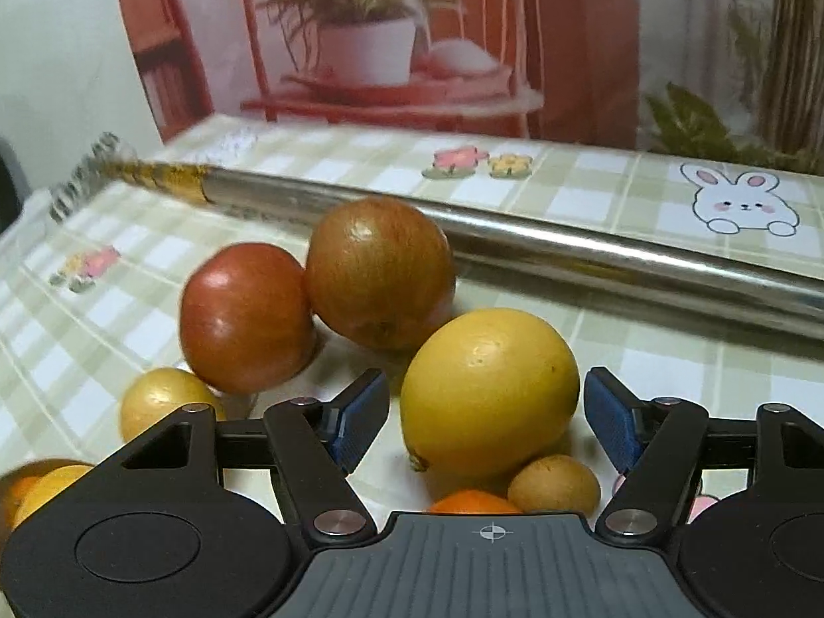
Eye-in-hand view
Prompt: Looking at a transparency of this image from its reverse side, is the small tan fruit at column 555, row 481 to the left or right? Answer in JSON.
Response: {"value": "left"}

Prompt: Which of the small tan fruit at column 555, row 481 or the small brown fruit at column 378, row 259 survives longer if the picture is cropped upward from its bottom? Answer in JSON.
Response: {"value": "the small brown fruit"}

Prompt: If a tool must reach the small tan fruit at column 555, row 481 from the side not facing the small brown fruit at column 378, row 259, is that right or left, from the camera's view? Answer in JSON.
Response: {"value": "right"}

